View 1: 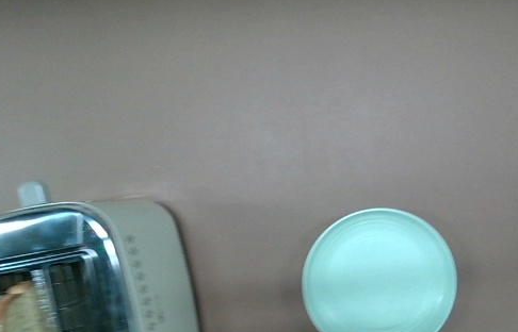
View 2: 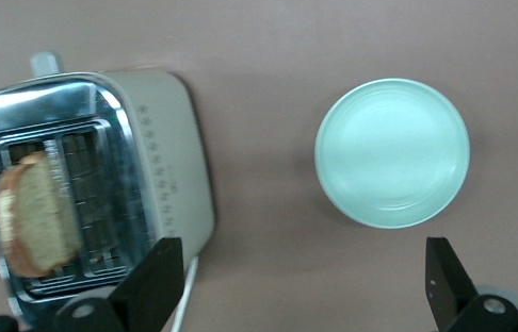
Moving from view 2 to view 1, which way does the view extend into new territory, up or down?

up

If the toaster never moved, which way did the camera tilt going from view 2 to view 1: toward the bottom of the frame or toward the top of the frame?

toward the top of the frame

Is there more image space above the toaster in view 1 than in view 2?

yes

